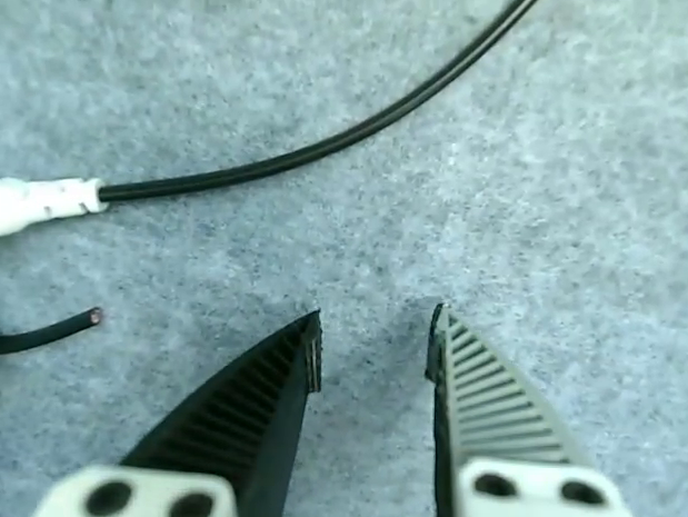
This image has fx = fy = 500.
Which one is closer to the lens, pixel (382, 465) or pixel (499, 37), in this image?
pixel (499, 37)
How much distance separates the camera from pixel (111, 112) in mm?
111
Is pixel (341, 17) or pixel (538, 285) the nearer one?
pixel (341, 17)
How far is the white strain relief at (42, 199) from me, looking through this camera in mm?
108
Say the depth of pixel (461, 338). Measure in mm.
111
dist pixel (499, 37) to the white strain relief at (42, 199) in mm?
101
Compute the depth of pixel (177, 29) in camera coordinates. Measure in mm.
103
